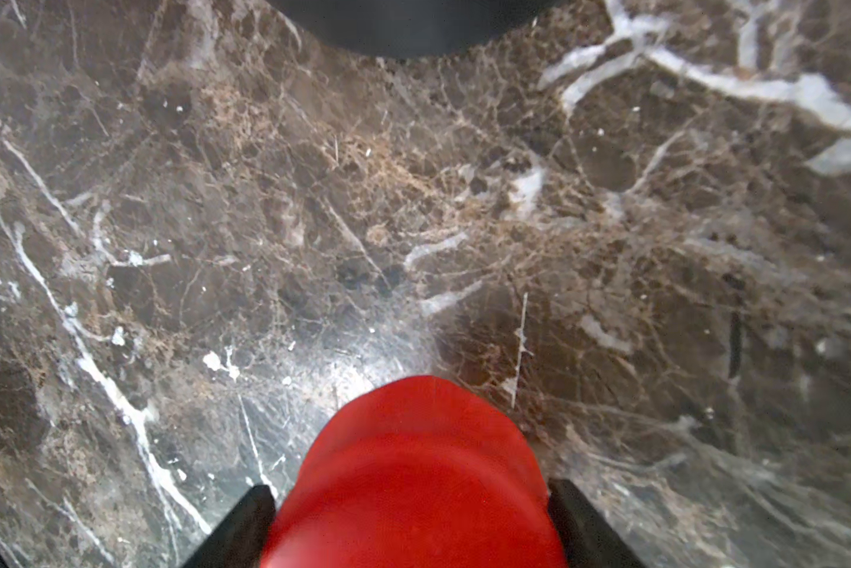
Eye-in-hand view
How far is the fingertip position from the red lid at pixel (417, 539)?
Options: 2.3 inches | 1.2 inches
1.2 inches

